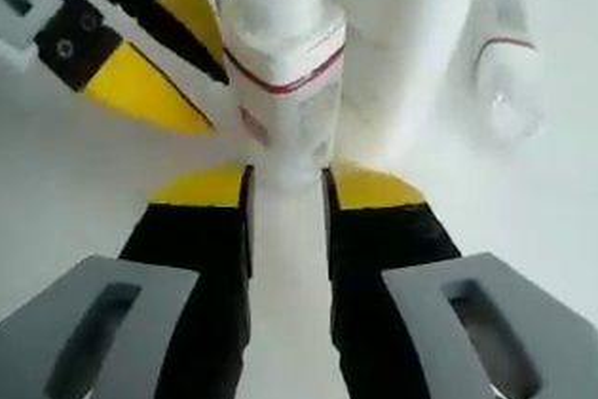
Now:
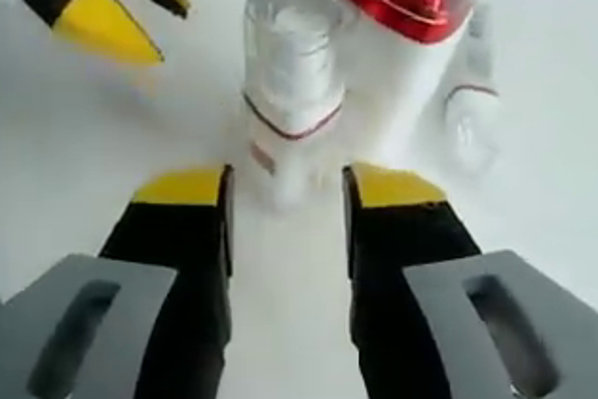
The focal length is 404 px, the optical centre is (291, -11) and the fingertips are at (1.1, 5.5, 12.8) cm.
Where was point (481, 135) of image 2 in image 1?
[521, 97]
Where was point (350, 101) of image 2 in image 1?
[356, 49]
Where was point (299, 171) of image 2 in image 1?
[299, 143]
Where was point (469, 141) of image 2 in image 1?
[504, 105]
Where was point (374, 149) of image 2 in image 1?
[393, 114]
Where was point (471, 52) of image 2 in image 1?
[501, 2]
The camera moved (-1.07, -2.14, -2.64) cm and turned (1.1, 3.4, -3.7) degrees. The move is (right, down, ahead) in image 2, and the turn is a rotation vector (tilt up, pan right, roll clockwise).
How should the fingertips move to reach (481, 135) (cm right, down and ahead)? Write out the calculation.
Match in image 1: (521, 97)
Lens distortion: too large to triangulate
Estimated depth: about 19.6 cm
Right of the camera: about 10.6 cm
Down from the camera: about 8.1 cm
Offset = (right, down, depth) - fingertips = (10.6, 8.1, 19.6) - (1.1, 5.5, 12.8) = (9.5, 2.6, 6.8) cm
Between the fingers? no
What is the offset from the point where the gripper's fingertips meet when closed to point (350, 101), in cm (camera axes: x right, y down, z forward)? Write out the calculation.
Match in image 1: (356, 49)
Lens distortion: too large to triangulate
Estimated depth: about 14.0 cm
Right of the camera = (x - centre x) * depth / focal length = (350 - 291) * 14.0 / 404 = 2.0 cm
Down from the camera = (y - centre y) * depth / focal length = (101 - (-11)) * 14.0 / 404 = 3.9 cm
Offset = (right, down, depth) - fingertips = (2.0, 3.9, 14.0) - (1.1, 5.5, 12.8) = (0.9, -1.6, 1.2) cm
Between the fingers? maybe
